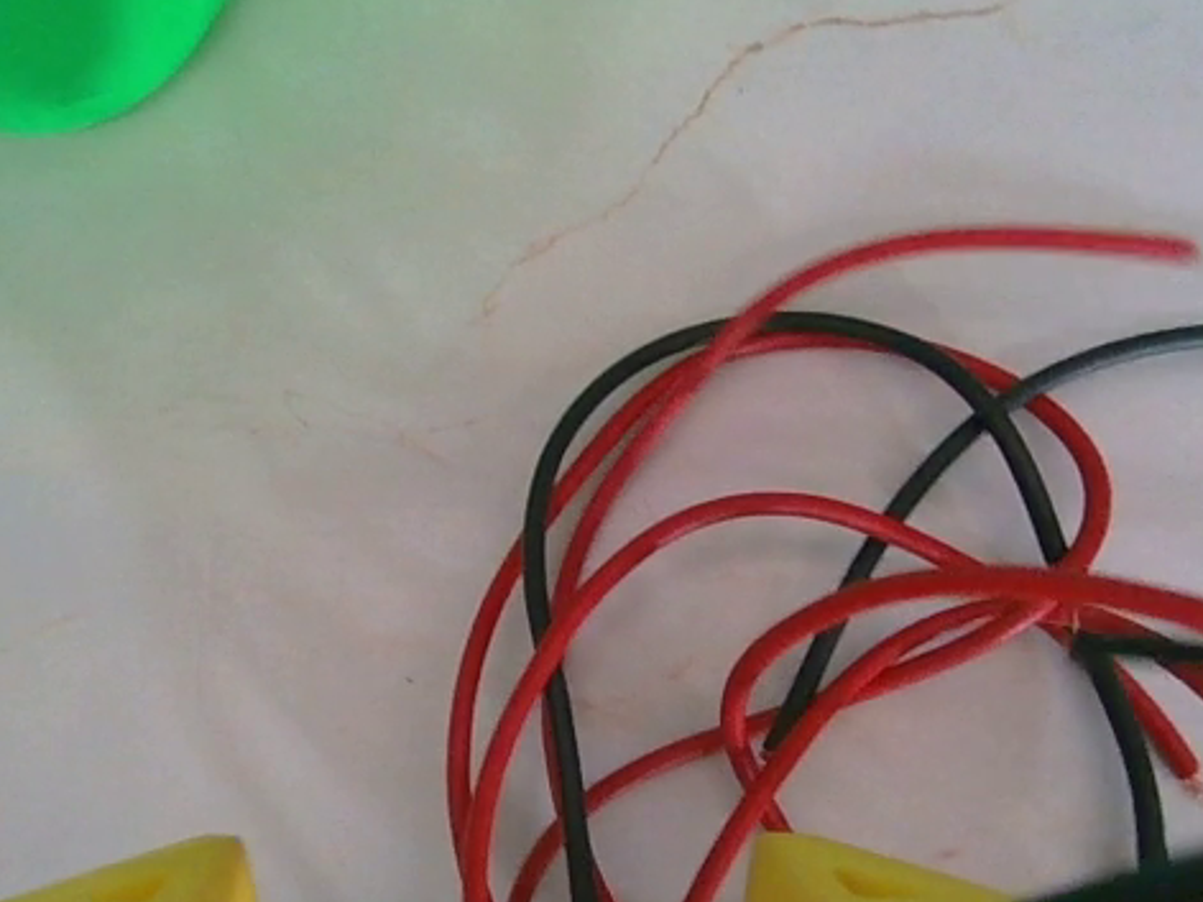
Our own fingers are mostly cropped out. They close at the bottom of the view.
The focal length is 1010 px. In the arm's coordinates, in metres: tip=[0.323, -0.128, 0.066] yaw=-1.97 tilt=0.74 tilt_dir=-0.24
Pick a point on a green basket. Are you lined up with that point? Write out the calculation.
Green basket: at (24, 16)
Spot straight below the gripper: (547, 861)
Error right in the picture ≈ -0.069 m
Error up in the picture ≈ 0.116 m
Picture right, in the arm's axes = (cos(yaw), sin(yaw)) = (cos(-1.97), sin(-1.97)) = (-0.389, -0.921)
Picture up, in the arm's axes = (-sin(yaw), cos(yaw)) = (0.921, -0.389)
Move = error right × picture right + error up × picture up = -0.069 × (-0.389, -0.921) + 0.116 × (0.921, -0.389) = (0.134, 0.018) m
New position = tip + move = (0.323, -0.128) + (0.134, 0.018) = (0.457, -0.110) m
Distance to move = √(0.134² + 0.018²) = 0.135 m
Lined up (within 0.02 m)? 0.135 ≥ 0.02, so no
